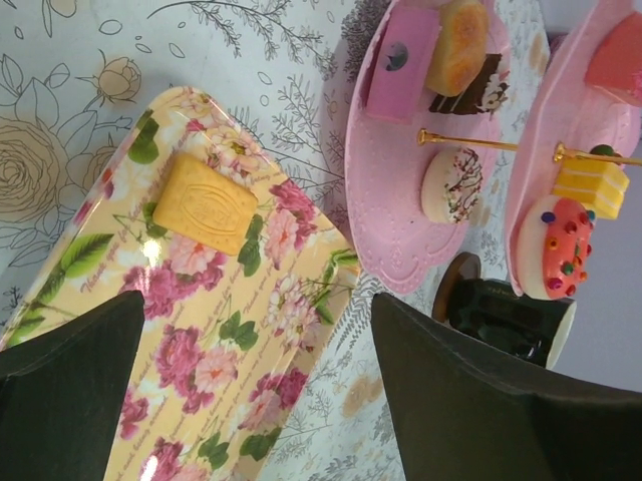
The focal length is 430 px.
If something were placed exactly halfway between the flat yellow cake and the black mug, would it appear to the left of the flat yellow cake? no
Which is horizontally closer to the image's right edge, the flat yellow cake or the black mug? the black mug
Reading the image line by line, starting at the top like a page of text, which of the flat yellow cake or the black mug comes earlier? the flat yellow cake
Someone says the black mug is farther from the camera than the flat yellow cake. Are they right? yes
